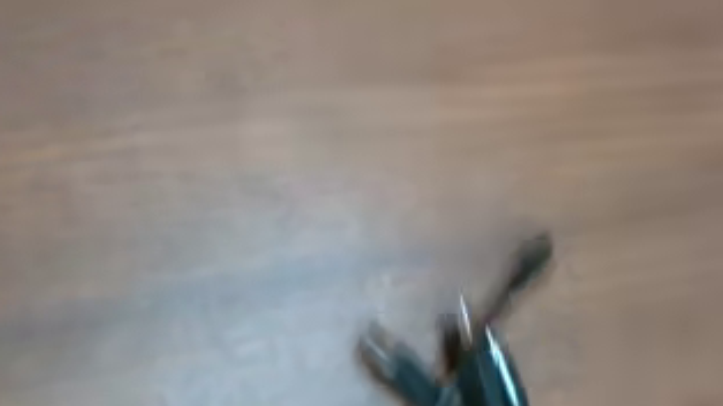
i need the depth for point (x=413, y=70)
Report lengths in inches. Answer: From where the picture was taken, point (x=413, y=70) is about 13.4 in away.
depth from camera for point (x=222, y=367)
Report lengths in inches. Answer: Point (x=222, y=367) sits 10.5 in from the camera.
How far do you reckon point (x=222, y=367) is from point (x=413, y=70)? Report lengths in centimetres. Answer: A straight line from point (x=222, y=367) to point (x=413, y=70) would be 15.7 cm long.
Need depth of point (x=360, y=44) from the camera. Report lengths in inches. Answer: Looking through the camera, point (x=360, y=44) is about 13.3 in away.
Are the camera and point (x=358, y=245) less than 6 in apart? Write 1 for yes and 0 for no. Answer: 0
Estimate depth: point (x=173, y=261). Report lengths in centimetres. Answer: Point (x=173, y=261) is at a depth of 27.8 cm.
